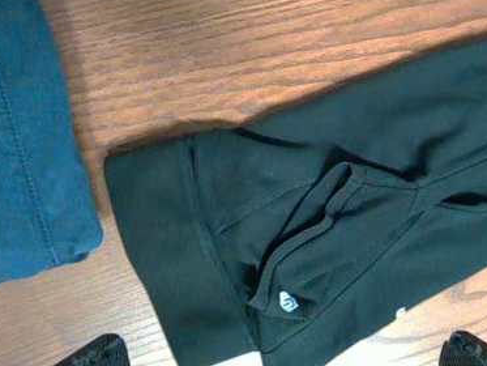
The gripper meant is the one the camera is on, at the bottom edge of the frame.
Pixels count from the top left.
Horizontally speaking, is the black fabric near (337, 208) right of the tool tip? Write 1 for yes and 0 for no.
1
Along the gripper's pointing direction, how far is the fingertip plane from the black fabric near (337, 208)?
About 25.7 cm.
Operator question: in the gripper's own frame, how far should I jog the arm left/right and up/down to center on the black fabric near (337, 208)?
Right: 4.4 cm, down: 9.2 cm.
